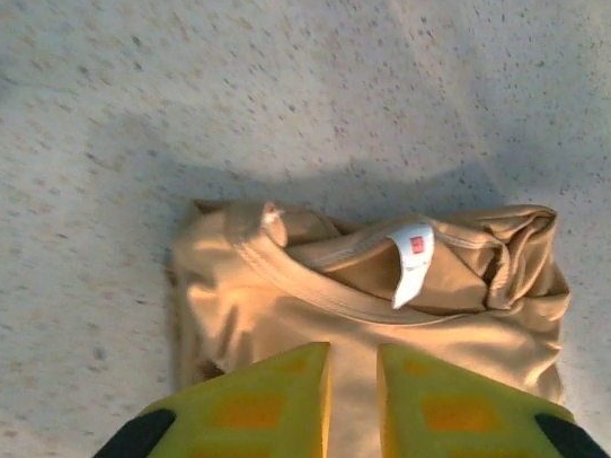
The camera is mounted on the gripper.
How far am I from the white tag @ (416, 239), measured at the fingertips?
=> 115 mm
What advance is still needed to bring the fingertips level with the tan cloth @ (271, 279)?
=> 73 mm
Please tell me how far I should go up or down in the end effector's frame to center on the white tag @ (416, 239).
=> down: 33 mm
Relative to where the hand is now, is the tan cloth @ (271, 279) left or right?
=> left
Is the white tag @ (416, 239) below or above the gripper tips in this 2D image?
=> above
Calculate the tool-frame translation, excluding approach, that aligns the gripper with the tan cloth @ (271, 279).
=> left: 32 mm, down: 31 mm
